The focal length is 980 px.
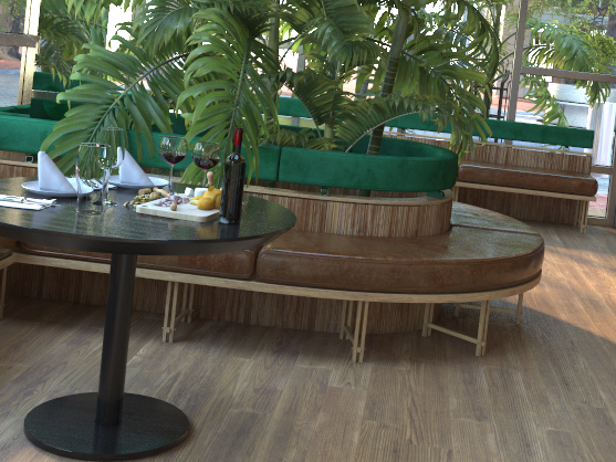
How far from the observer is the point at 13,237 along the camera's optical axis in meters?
2.84

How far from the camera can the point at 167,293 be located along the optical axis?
4310 millimetres

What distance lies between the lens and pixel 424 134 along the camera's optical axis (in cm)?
880

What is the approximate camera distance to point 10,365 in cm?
391

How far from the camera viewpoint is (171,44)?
4961mm

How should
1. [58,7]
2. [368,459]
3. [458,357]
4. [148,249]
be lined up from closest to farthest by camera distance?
1. [148,249]
2. [368,459]
3. [458,357]
4. [58,7]

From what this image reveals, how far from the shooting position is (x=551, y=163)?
8.53m

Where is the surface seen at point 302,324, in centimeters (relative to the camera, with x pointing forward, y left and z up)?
(471, 2, -43)

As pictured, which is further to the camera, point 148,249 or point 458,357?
point 458,357

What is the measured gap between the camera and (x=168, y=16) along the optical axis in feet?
15.0

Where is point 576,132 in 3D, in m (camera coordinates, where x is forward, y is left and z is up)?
(8.45, -2.35, 0.85)

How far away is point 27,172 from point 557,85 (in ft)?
17.5

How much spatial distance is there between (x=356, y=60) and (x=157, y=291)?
56.5 inches

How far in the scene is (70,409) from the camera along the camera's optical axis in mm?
3477

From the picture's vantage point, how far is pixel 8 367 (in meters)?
3.89

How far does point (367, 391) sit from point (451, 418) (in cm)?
37

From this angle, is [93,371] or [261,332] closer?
[93,371]

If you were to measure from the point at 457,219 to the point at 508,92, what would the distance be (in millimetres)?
3643

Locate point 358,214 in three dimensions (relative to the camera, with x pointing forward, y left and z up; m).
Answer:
(4.63, -0.24, 0.08)

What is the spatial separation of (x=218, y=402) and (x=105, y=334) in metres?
0.59

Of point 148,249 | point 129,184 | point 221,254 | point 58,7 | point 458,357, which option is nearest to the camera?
point 148,249

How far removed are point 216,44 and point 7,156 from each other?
123cm

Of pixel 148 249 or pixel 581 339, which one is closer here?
pixel 148 249
